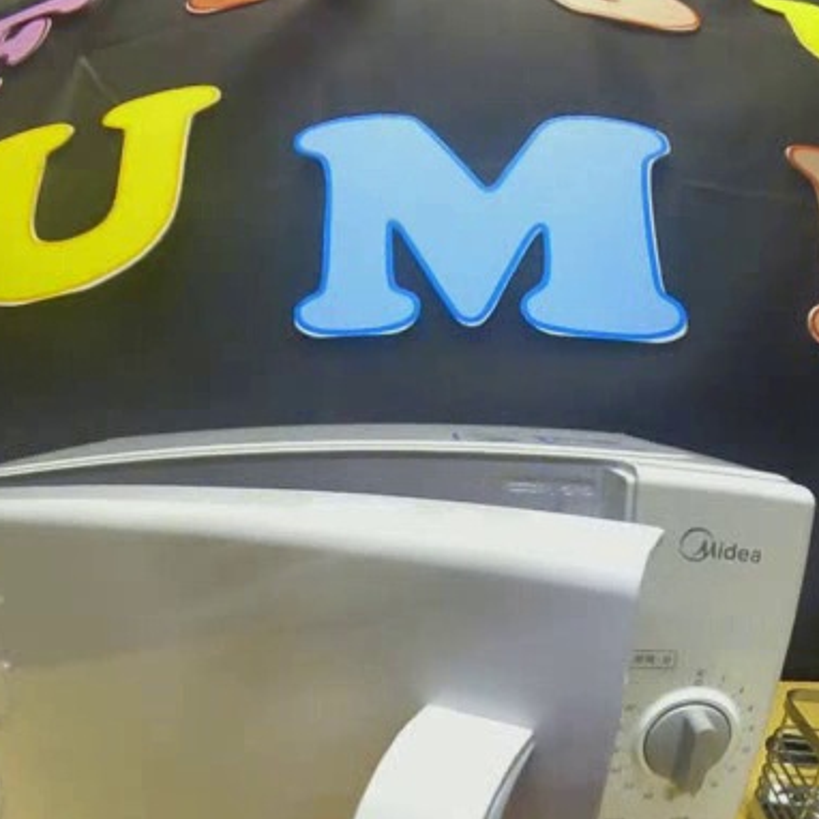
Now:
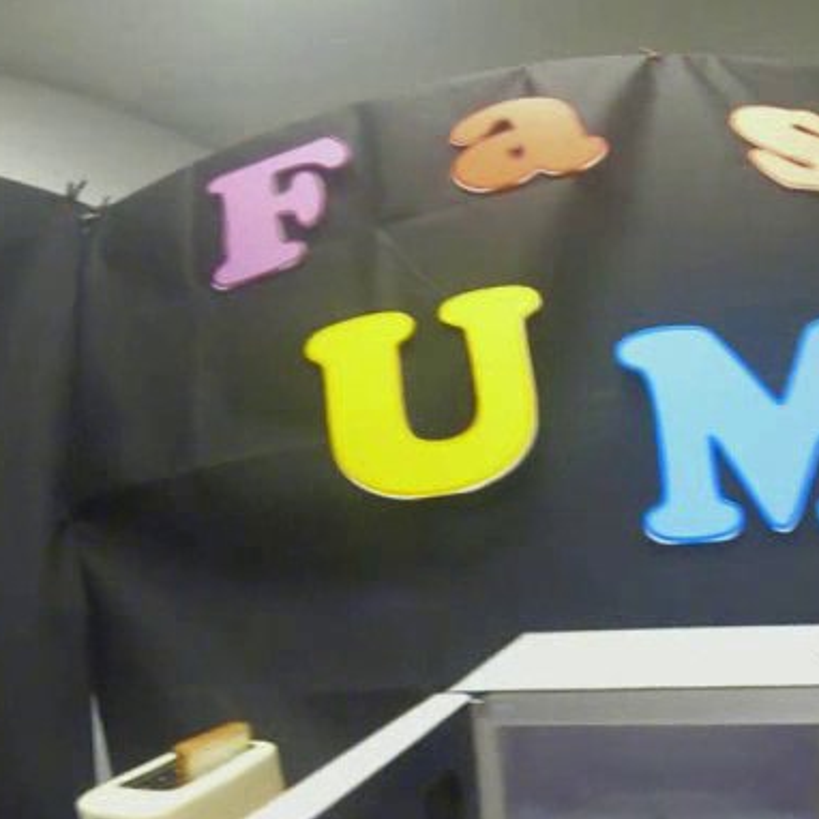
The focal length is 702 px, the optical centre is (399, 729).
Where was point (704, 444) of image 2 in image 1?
[382, 229]
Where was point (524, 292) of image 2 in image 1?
[204, 90]
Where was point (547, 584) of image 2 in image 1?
[174, 392]
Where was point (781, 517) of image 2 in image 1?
[470, 309]
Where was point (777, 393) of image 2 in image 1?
[488, 180]
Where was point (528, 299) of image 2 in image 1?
[206, 95]
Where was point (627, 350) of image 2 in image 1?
[309, 138]
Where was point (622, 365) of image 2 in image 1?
[300, 153]
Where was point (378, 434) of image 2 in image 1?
[1, 241]
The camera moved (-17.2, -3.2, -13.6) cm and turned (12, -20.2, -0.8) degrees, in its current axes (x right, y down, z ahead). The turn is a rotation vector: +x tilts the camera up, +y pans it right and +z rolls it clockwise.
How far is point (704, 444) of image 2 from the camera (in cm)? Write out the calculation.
In image 1: (382, 229)
Lens distortion: too large to triangulate
Depth ≈ 67.3 cm
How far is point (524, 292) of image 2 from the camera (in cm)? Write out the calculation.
In image 1: (204, 90)
Lens distortion: too large to triangulate
Depth ≈ 69.2 cm
